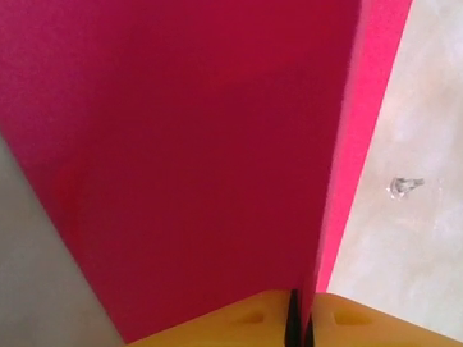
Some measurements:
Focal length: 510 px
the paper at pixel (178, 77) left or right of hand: left
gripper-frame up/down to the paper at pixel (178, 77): up by 41 mm
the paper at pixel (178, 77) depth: 91 mm
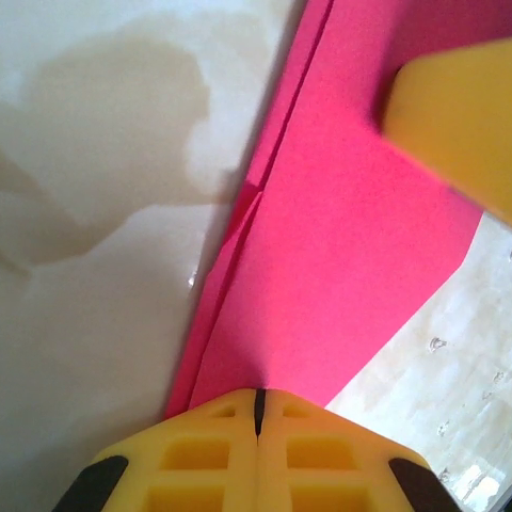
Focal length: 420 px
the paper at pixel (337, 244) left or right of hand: right
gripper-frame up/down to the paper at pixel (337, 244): up by 34 mm
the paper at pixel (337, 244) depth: 94 mm
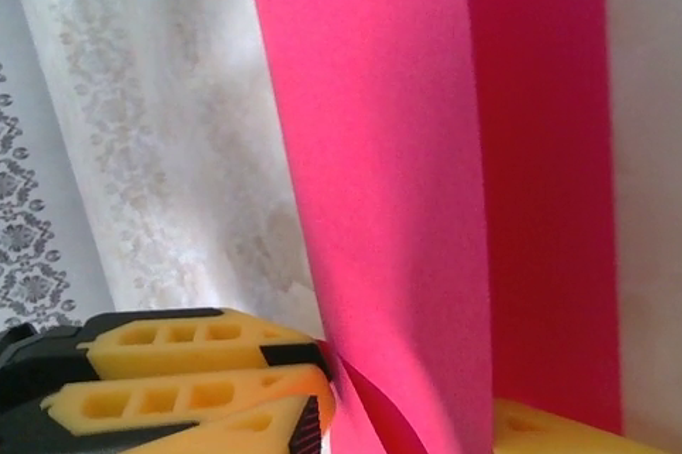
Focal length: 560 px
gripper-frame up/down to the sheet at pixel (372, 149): up by 38 mm
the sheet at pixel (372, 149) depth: 103 mm
